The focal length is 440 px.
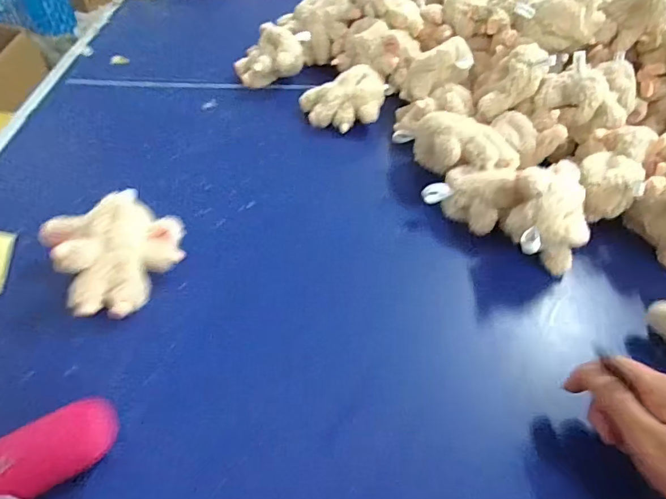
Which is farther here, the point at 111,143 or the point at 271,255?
the point at 111,143

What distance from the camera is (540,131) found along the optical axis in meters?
0.539

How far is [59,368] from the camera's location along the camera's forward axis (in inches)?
15.48

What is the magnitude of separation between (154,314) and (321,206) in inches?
8.95

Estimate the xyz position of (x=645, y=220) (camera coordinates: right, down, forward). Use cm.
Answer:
(33.4, -3.1, 46.7)

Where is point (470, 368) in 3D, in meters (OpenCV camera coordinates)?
(0.126, 0.109, 0.398)

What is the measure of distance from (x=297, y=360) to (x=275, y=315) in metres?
0.051

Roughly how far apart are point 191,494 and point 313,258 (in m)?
0.245

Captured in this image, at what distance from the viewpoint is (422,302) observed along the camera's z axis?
1.465 feet

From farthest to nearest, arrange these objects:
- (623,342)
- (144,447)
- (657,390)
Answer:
(623,342) > (144,447) > (657,390)

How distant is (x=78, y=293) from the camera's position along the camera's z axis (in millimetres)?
412

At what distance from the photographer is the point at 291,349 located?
1.346 feet

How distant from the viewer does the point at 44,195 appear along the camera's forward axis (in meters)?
0.532

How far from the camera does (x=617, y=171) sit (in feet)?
1.543

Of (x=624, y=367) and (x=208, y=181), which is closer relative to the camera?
(x=624, y=367)

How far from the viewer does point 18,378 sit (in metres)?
0.382

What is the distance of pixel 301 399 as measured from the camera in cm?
38.5

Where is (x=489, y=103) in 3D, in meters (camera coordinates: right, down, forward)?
(0.201, -0.188, 0.562)

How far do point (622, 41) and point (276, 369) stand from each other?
0.622 m

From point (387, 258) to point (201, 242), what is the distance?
0.203 m

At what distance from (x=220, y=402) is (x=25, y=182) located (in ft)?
1.273

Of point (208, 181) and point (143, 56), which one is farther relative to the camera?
point (143, 56)

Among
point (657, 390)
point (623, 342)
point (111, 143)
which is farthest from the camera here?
point (111, 143)
